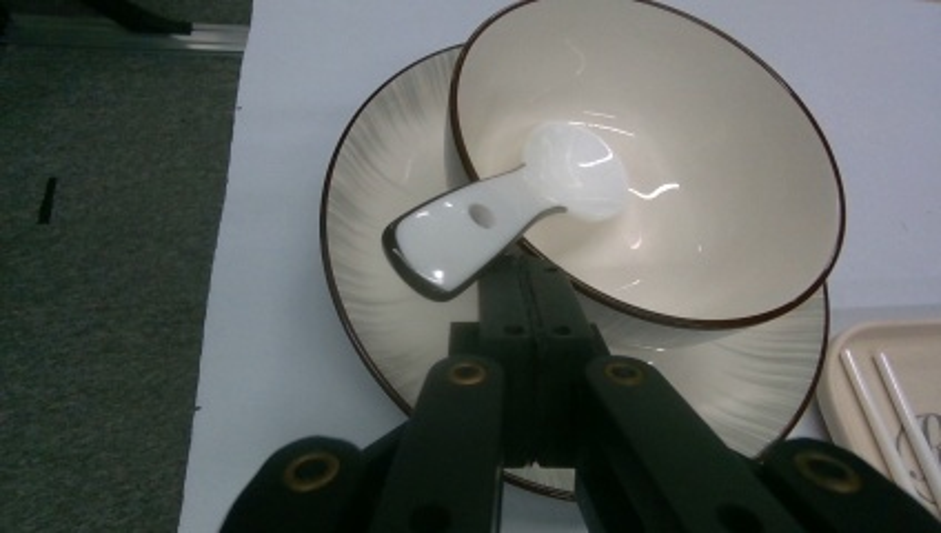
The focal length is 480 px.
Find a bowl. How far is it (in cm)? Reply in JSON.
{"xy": [717, 249], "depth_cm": 16.8}
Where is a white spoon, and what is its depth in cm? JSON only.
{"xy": [442, 240], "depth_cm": 9.6}
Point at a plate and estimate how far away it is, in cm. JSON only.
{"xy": [742, 371], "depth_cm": 17.1}
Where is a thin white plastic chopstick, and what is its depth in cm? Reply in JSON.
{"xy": [904, 407], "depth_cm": 18.9}
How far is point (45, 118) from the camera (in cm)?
93.4
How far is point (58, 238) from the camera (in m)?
0.843
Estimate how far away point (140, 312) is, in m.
0.813
